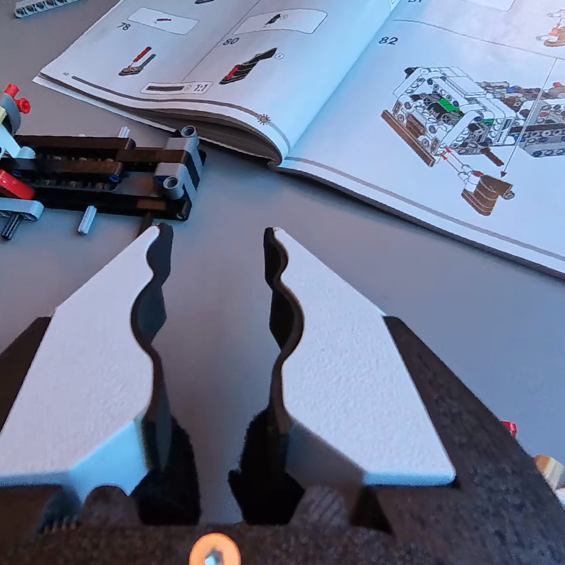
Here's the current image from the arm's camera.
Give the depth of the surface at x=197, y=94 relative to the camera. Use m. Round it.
0.21 meters.

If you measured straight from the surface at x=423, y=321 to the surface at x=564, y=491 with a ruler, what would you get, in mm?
65 millimeters.

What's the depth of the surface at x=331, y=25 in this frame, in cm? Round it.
22 centimeters.

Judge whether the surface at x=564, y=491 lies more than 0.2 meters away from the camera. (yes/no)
No.

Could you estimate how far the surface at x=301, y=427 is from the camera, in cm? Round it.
7 centimeters.

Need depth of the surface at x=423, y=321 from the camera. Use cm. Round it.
17 centimeters.

